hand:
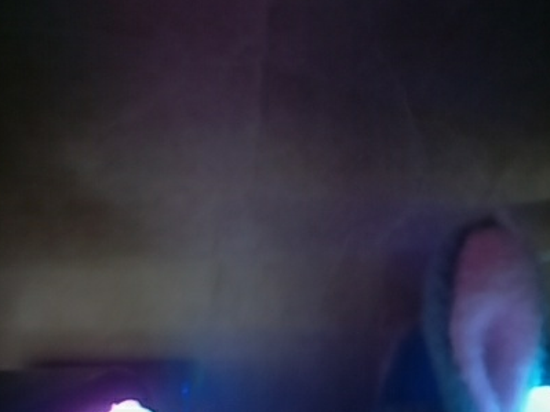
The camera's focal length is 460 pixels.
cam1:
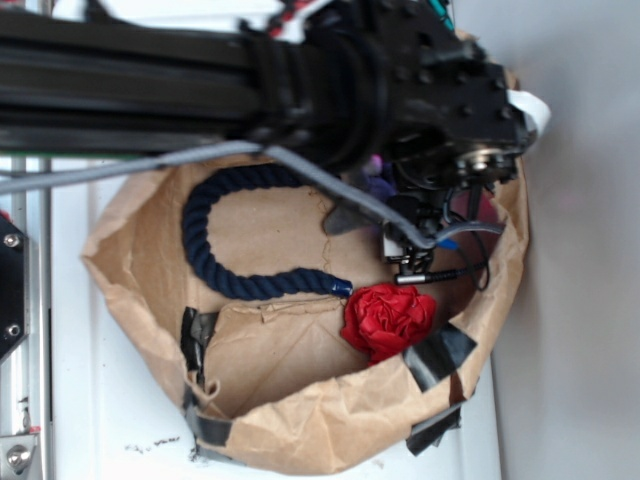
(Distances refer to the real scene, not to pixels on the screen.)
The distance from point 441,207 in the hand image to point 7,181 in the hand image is 6.9 cm.
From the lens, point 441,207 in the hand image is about 7.1 cm away.
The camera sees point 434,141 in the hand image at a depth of 7.3 cm.
